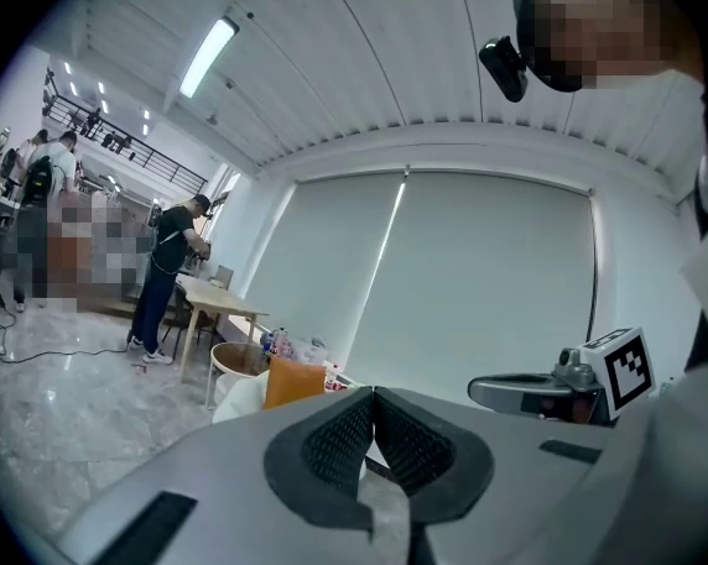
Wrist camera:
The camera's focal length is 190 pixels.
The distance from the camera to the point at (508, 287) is 1.05 m.
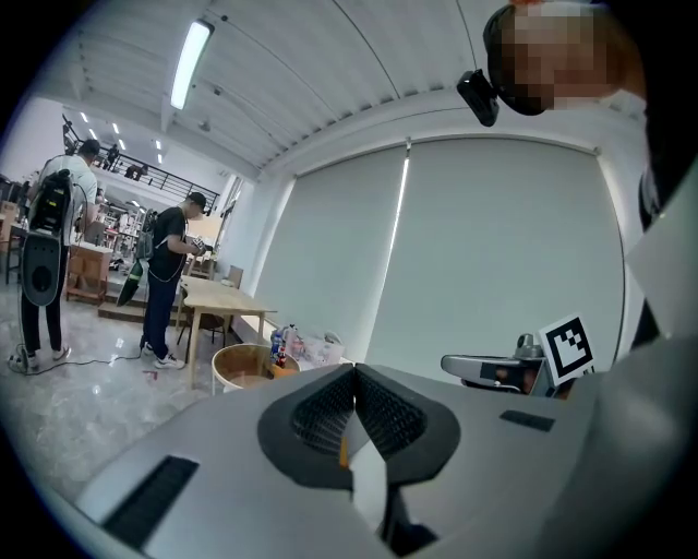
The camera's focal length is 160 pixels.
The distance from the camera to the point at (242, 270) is 2.16 m.
